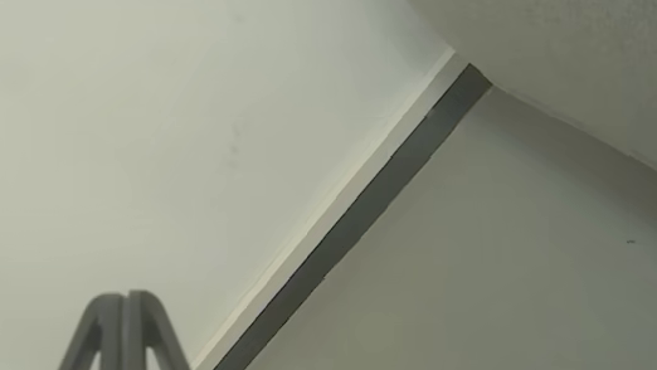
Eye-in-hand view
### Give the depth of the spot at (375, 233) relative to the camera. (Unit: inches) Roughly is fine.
29 in

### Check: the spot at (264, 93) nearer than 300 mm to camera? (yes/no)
no

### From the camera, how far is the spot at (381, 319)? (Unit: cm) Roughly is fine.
68 cm

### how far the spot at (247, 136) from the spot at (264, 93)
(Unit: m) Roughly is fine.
0.05 m

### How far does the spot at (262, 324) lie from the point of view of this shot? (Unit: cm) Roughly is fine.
76 cm

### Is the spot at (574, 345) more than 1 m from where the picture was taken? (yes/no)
no

